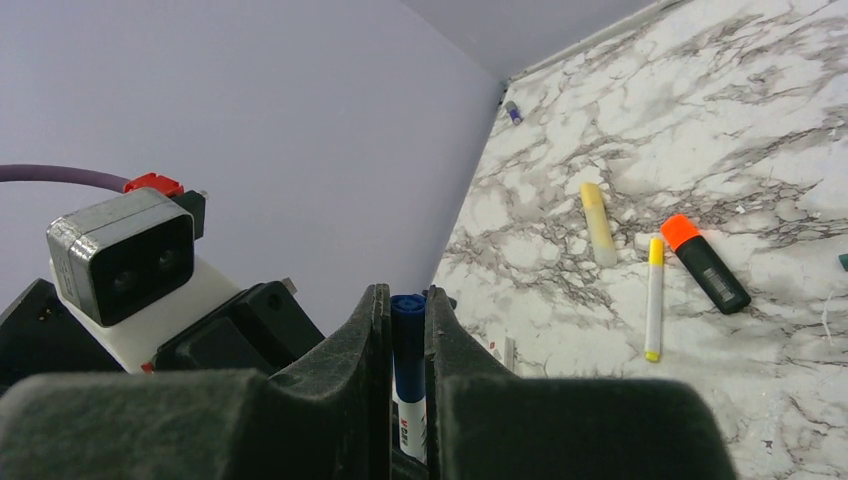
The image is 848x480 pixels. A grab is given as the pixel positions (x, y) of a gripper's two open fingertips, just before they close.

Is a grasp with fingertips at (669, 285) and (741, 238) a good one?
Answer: Yes

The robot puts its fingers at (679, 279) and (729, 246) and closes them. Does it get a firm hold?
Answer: Yes

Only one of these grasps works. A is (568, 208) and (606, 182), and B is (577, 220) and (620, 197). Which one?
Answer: B

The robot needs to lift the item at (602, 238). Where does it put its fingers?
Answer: [[587, 232], [616, 216]]

